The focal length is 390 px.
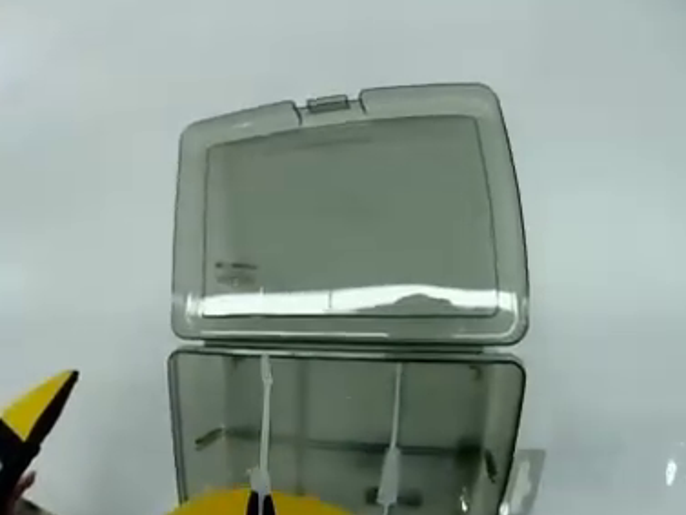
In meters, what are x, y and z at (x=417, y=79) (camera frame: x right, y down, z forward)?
(0.046, -0.101, 0.200)

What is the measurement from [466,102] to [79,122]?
288mm

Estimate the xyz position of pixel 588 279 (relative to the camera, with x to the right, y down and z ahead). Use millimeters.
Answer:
(130, 5, 173)

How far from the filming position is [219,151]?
0.189 m

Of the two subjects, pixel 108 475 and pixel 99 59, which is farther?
pixel 99 59

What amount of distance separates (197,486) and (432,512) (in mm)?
131

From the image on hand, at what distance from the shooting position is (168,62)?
9.34 inches

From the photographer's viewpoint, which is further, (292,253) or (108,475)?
(108,475)

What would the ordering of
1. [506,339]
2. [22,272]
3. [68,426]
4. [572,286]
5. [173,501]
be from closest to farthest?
[506,339] < [572,286] < [173,501] < [68,426] < [22,272]

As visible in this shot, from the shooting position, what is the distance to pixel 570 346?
0.172 meters

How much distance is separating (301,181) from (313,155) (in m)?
0.014

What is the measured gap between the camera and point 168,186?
0.742 ft

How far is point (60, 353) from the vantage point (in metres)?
0.238

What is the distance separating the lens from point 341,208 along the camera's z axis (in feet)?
0.577

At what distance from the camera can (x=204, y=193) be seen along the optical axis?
0.190 m

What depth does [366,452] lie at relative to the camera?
18.6 centimetres

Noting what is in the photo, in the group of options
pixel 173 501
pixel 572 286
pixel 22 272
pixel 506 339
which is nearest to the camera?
pixel 506 339

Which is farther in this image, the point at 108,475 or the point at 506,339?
the point at 108,475

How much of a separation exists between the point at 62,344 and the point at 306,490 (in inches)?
8.60

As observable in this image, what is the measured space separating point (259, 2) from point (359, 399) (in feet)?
0.866

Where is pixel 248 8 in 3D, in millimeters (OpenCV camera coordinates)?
(-54, -180, 227)

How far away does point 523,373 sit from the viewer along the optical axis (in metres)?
0.135

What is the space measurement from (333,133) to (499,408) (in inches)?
6.19
